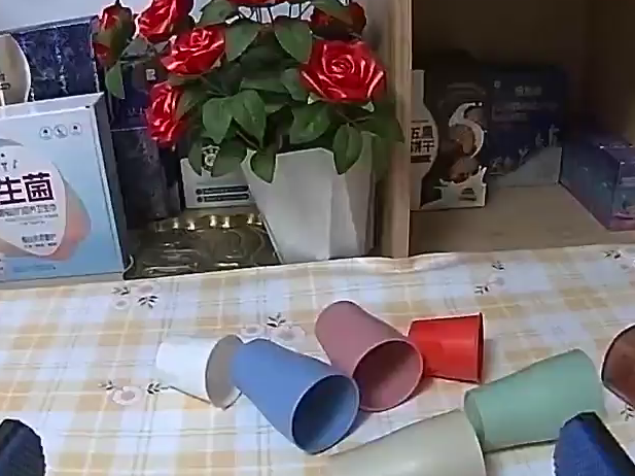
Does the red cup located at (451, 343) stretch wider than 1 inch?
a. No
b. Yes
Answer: b
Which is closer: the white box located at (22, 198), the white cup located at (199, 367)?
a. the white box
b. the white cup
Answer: b
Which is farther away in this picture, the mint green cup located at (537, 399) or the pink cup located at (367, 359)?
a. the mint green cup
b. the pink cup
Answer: b
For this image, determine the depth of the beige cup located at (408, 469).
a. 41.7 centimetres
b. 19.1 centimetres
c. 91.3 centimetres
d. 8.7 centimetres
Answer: a
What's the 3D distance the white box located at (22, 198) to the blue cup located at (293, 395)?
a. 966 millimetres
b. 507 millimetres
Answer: b
